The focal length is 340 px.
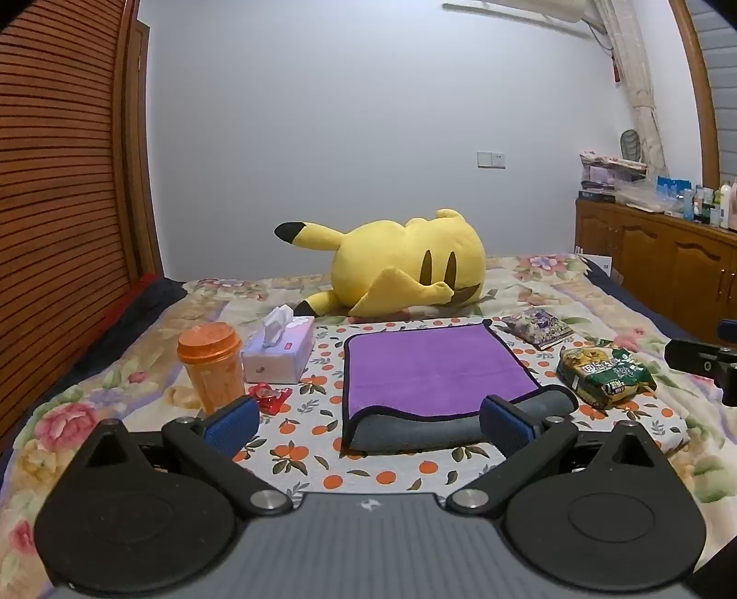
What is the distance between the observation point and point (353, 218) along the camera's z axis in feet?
6.017

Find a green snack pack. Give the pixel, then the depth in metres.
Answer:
[604, 376], 0.416 metres

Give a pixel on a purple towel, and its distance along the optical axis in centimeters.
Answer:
[433, 369], 55.1 centimeters

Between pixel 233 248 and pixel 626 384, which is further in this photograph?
pixel 233 248

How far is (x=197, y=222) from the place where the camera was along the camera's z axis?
69.86 inches

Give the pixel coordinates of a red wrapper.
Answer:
(270, 396)

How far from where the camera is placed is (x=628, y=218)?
134.7cm

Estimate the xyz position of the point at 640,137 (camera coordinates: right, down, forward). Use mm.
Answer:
(1620, -1097, 1366)

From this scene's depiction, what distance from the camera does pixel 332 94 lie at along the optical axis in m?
1.566

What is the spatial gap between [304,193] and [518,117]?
134.4cm

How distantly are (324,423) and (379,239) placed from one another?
1.633 feet

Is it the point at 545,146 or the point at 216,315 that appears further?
the point at 545,146

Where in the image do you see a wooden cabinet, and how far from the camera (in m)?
[659, 263], 1.157 m

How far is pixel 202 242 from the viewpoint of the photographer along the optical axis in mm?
1820

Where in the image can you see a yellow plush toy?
(406, 263)

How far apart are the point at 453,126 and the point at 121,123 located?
1626 mm

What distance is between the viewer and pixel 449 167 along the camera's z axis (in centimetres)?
174.8

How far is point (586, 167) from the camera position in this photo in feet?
5.548

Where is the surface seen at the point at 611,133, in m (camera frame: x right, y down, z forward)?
(1.614, -1.243, 1.629)

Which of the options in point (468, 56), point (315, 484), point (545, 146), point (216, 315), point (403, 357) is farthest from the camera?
point (545, 146)

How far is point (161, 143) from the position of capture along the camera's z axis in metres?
1.568

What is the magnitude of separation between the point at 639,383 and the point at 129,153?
4.363 feet

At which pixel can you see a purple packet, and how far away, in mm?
(537, 328), 618 mm
